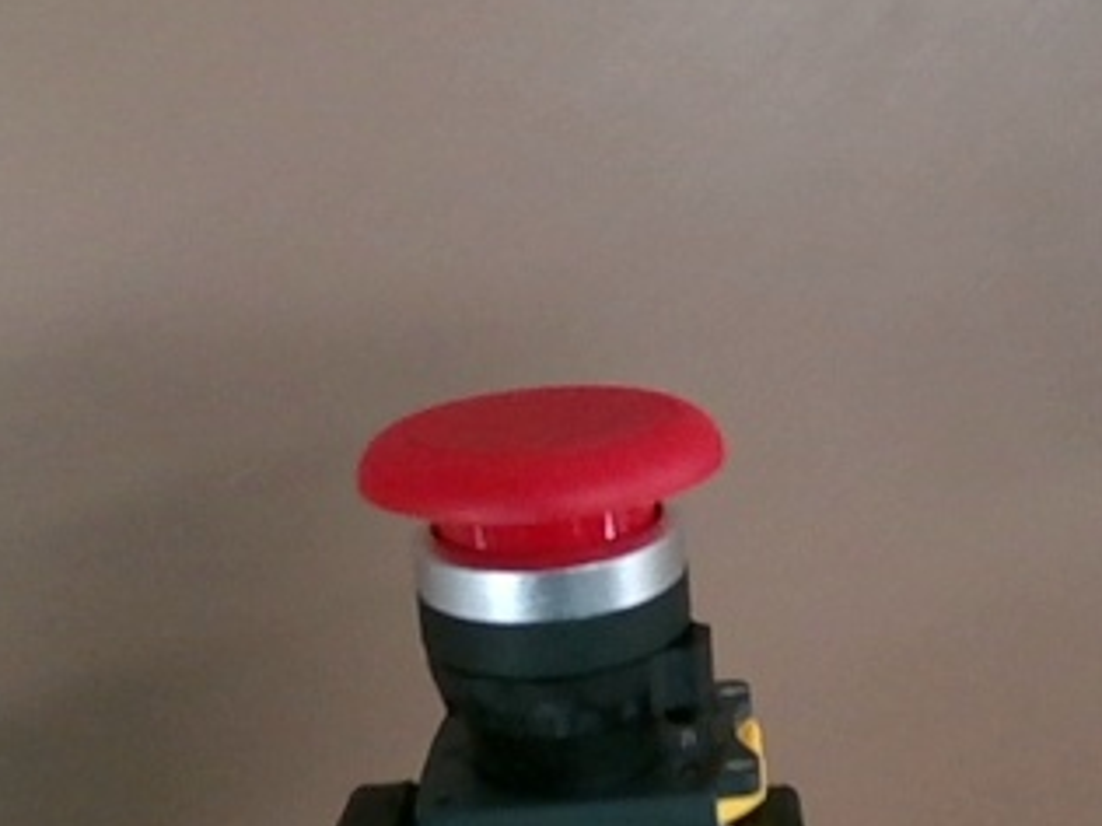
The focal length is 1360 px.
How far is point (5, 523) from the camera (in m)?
0.343
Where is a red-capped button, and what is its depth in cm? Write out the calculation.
Pixel: (551, 477)
Edges: (362, 476), (704, 476)
Size in pixels = 704 - 362 = 342 px
Actual size ≈ 3.5 cm
Distance from the camera = focal length · actual size / size in pixels = 1360 · 3.5 / 342 = 13.9 cm
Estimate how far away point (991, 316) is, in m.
0.367
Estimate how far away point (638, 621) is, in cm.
13.9
